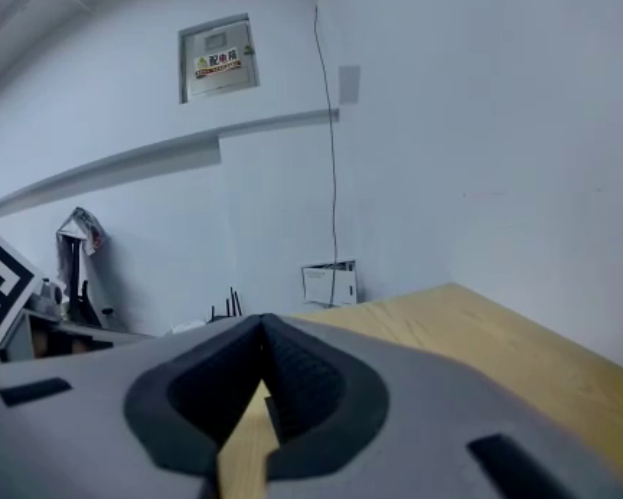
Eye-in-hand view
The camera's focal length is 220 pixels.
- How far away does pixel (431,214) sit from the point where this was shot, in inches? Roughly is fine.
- 26 in
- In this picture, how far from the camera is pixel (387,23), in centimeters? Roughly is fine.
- 51 cm
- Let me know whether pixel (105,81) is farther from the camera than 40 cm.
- yes
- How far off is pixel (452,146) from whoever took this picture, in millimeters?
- 503 mm
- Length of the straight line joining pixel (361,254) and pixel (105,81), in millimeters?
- 1952 mm
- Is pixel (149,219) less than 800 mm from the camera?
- no
